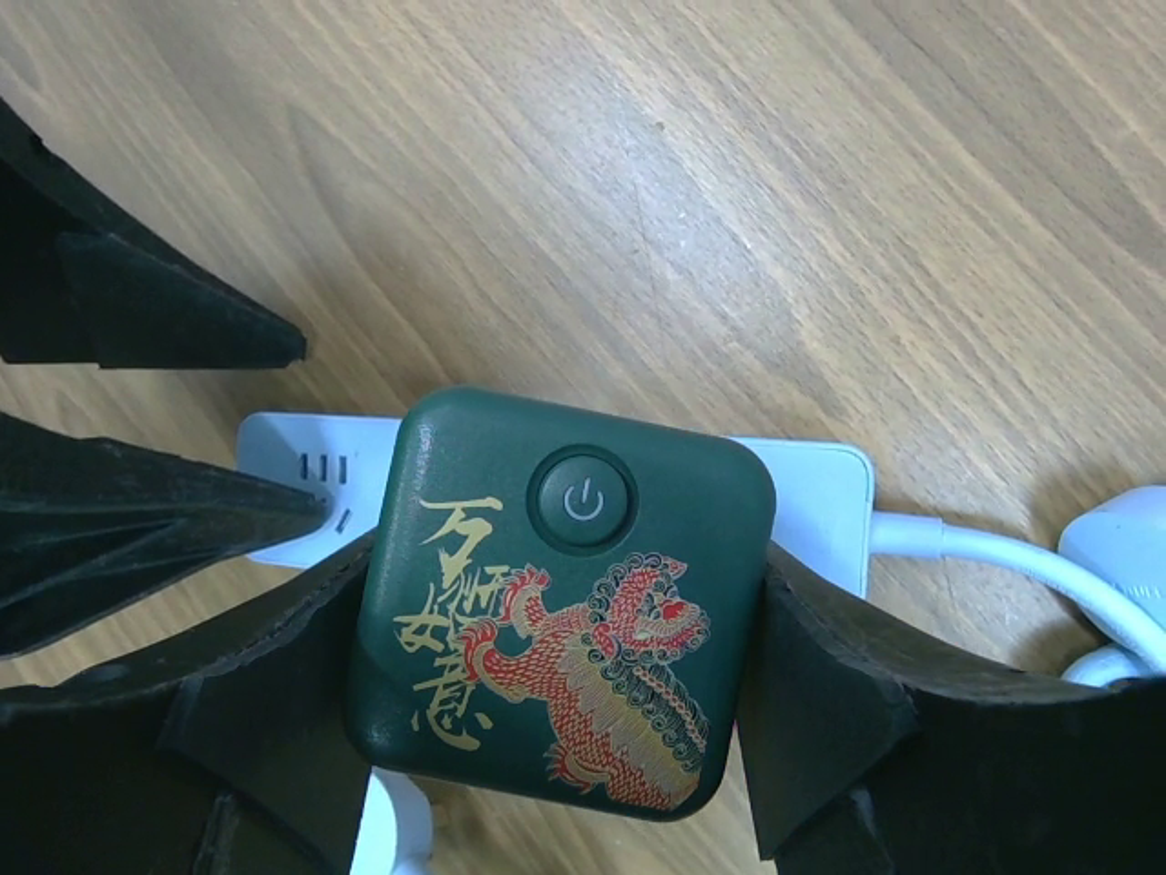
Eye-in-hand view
Now determine: the dark green cube plug at pixel [569, 566] or the white power strip at pixel [334, 456], which is farther from the camera? Tell me briefly. I'd go with the white power strip.
Looking at the dark green cube plug at pixel [569, 566], how wide is it, in mm? Tell me briefly. Something like 55 mm.
